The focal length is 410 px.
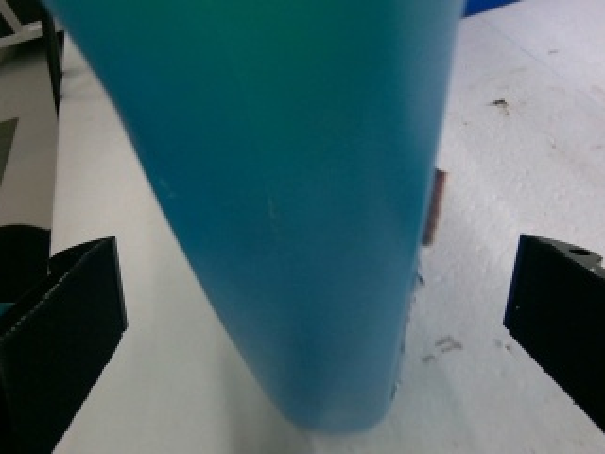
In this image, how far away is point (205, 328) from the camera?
0.173m

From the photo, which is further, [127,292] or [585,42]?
[585,42]

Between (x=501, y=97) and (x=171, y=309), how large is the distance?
0.681 ft

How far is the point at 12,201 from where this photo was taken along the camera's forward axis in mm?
1432

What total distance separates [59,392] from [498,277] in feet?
0.525

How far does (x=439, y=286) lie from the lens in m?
0.173

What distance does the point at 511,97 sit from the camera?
234mm

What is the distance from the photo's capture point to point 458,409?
14.5 centimetres

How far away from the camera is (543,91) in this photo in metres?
0.233

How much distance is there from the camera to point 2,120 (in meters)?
1.772

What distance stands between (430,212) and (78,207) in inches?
7.45

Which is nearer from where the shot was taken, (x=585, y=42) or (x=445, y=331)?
(x=445, y=331)

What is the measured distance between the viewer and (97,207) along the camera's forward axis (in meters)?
0.223

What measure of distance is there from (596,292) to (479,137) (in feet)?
0.514

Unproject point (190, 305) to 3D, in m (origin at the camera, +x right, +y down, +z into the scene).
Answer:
(-0.051, 0.035, 0.180)

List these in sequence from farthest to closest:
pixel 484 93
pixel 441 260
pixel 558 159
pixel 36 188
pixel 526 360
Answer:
pixel 36 188 → pixel 484 93 → pixel 558 159 → pixel 441 260 → pixel 526 360

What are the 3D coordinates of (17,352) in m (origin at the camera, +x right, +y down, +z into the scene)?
(-0.043, 0.019, 0.058)

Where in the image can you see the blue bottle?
(286, 190)
